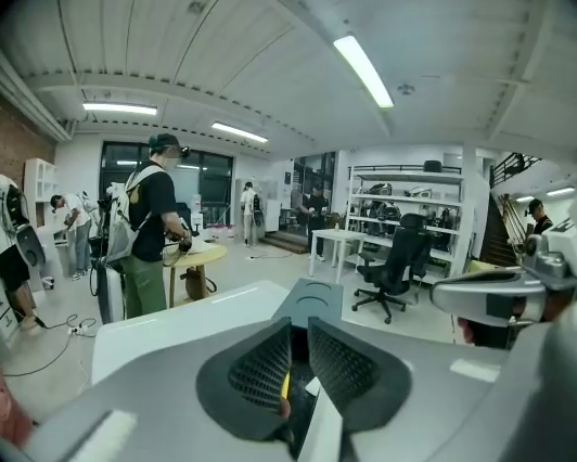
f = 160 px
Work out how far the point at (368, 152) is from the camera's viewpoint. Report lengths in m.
6.59
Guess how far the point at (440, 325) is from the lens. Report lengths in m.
1.22
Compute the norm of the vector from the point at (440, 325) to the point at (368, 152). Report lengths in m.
7.37
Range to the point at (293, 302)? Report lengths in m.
0.40
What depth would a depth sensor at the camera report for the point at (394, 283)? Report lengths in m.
1.38
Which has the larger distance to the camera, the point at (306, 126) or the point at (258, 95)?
point at (306, 126)
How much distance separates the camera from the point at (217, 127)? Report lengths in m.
2.63
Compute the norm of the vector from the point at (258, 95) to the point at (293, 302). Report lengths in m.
3.03
